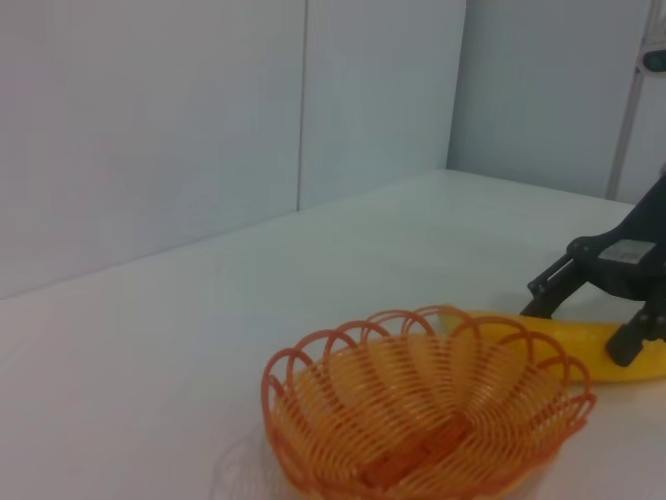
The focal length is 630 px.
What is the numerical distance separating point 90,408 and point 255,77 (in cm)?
36.4

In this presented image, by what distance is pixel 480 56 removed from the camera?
94.5 cm

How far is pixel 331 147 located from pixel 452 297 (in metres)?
0.289

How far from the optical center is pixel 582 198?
0.853 metres

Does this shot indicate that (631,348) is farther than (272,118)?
No

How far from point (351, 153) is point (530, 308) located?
1.231 feet

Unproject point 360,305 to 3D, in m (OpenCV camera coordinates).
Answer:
(0.027, 0.041, 0.487)

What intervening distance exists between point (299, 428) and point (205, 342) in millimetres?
147

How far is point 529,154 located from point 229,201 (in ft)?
1.695

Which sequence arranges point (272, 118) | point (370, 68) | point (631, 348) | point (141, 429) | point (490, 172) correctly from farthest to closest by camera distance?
point (490, 172) → point (370, 68) → point (272, 118) → point (631, 348) → point (141, 429)

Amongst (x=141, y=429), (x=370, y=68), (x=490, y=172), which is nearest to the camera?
(x=141, y=429)

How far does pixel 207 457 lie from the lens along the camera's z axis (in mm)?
312

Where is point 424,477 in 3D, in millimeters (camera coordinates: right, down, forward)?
(45, 103, 291)

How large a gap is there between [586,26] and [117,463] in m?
0.812

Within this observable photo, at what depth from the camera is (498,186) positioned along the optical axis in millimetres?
886

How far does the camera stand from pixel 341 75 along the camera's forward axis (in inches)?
28.06

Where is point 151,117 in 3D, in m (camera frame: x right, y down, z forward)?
(-0.142, -0.110, 0.518)

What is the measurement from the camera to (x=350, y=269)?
0.560m

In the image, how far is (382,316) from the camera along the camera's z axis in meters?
0.471

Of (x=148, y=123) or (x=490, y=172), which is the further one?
(x=490, y=172)

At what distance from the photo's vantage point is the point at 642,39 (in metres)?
0.817

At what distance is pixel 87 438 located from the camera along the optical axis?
12.63 inches

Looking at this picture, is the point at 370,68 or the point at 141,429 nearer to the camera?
the point at 141,429
